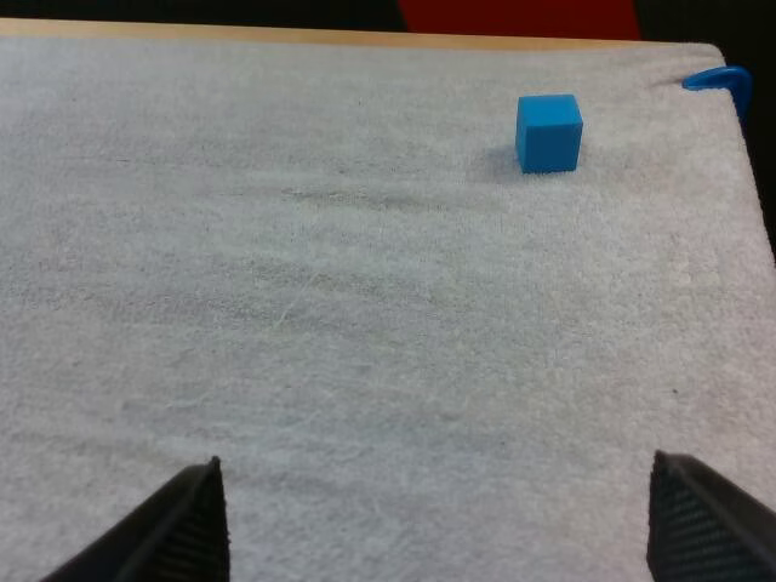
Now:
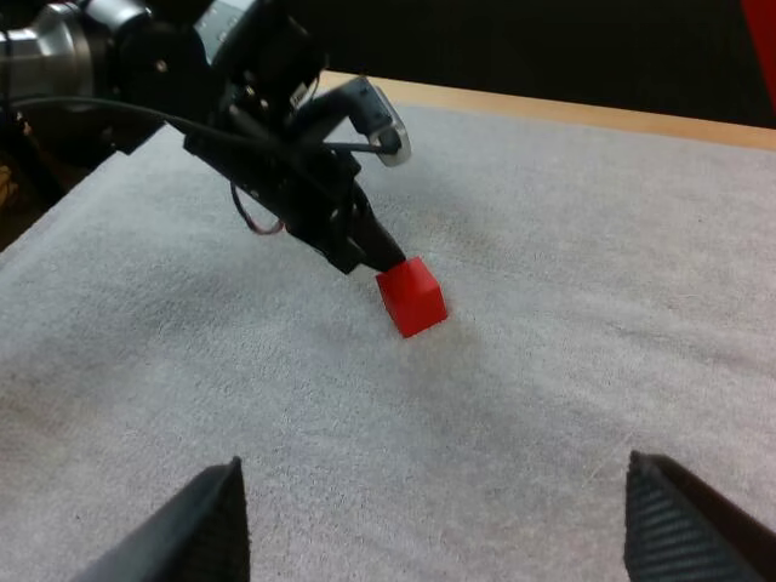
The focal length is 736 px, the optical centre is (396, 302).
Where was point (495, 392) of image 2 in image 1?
[171, 267]
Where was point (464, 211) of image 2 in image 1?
[122, 119]
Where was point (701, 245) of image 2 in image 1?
[363, 121]
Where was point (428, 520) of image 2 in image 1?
[102, 398]
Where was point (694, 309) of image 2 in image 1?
[363, 170]
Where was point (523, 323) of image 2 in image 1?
[196, 204]
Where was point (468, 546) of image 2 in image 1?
[152, 410]
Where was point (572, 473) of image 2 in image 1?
[262, 320]
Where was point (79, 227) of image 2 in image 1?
out of view
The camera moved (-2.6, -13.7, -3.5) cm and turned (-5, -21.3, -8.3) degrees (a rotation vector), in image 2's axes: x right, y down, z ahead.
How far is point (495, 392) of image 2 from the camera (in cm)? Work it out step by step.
In image 1: (171, 267)
Lens distortion: small
With the camera's turn undone = (171, 267) rotated by (5, 21.3, 8.3) degrees = (462, 193)
Disparity in y = 193 - 392 = -199 px
Pixels from centre = 193 - 302 = -109 px
Depth = (focal length × move down - pixels from centre × move ahead) / disparity = (736 × (-13.7) - (-109) × (-3.5)) / (-199) = (-10083.2 - 381.5) / (-199) = -10464.7 / (-199) = 52.6 cm
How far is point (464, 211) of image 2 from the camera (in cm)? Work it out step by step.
In image 1: (122, 119)
Lens distortion: small
With the camera's turn undone = (122, 119) rotated by (5, 21.3, 8.3) degrees = (436, 44)
Disparity in y = 44 - 211 = -167 px
Pixels from centre = 44 - 302 = -258 px
Depth = (focal length × move down - pixels from centre × move ahead) / disparity = (736 × (-13.7) - (-258) × (-3.5)) / (-167) = (-10083.2 - 903) / (-167) = -10986.2 / (-167) = 65.8 cm
